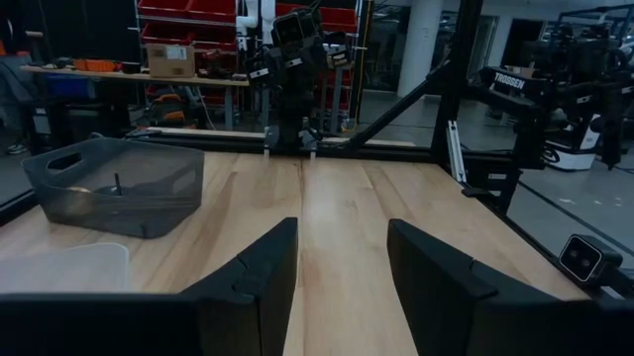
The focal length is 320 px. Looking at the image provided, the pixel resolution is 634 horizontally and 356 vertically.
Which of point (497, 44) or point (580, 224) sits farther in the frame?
point (497, 44)

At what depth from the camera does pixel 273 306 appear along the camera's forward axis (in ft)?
0.230

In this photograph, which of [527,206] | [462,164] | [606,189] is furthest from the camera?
[606,189]

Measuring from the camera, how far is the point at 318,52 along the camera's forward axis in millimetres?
533

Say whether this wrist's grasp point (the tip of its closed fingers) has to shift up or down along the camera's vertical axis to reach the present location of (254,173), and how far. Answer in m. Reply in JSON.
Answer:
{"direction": "up", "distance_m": 0.035}

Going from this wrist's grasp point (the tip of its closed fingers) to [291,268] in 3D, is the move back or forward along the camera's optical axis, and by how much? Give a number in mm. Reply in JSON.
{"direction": "back", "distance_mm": 18}

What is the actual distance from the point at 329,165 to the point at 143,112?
122.85 inches

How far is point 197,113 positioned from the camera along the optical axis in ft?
10.090

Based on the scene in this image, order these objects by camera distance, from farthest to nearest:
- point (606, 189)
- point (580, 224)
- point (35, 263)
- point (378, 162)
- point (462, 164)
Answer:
point (606, 189) → point (580, 224) → point (378, 162) → point (462, 164) → point (35, 263)

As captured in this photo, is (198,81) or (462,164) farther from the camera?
(198,81)

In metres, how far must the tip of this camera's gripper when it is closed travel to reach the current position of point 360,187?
0.502

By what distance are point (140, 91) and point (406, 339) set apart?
11.768 ft

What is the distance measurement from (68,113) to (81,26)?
124.3 cm

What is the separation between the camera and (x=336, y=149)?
2.419ft

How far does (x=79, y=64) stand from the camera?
2711 mm

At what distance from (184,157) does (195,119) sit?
2688mm

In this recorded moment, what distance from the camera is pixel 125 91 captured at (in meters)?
2.914

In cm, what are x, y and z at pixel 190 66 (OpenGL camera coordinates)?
(-105.2, 94.1, -261.3)

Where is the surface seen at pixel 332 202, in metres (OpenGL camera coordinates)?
(0.022, -0.035, -0.544)

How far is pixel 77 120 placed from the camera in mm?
2615

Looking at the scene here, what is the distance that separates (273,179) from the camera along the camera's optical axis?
24.06 inches

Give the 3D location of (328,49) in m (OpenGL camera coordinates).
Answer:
(0.016, 0.224, -0.543)

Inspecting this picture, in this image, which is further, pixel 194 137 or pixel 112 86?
pixel 112 86

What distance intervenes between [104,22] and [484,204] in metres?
4.043

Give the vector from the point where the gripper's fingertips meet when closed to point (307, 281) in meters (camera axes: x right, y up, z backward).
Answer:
(-0.023, -0.092, -0.245)

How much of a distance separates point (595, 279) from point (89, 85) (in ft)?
11.626

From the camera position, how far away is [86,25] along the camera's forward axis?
322.2cm
